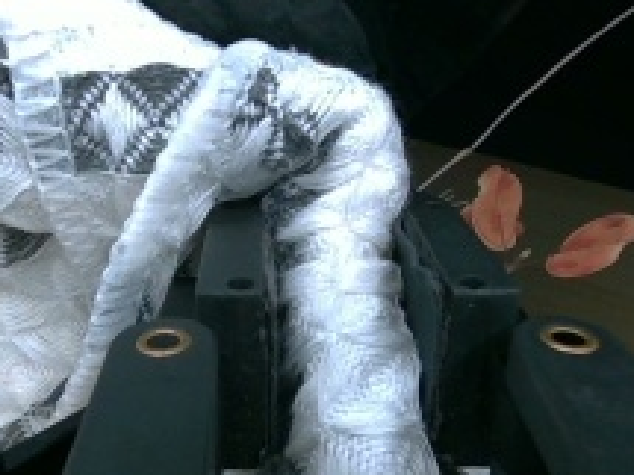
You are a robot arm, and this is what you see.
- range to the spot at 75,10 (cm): 9.3
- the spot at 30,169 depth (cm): 8.7
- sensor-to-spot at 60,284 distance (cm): 9.8
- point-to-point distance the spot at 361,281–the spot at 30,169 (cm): 4.9
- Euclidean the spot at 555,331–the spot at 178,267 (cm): 5.2
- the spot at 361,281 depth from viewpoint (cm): 9.1
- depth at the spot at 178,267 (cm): 9.4
